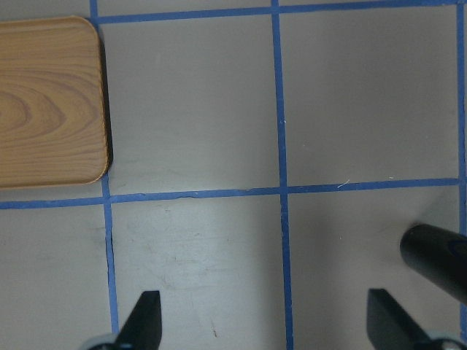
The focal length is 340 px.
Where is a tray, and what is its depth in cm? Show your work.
Pixel: (44, 102)
Edge pixels: (47, 19), (56, 184)
Apparent size = √((56 − 47)² + (184 − 19)²) = 165 px
True size ≈ 22.1 cm
Depth = focal length × true size / apparent size = 340 × 22.1 / 165 = 45.5 cm
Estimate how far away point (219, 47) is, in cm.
44.9
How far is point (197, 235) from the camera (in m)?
0.462
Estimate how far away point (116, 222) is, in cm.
46.2
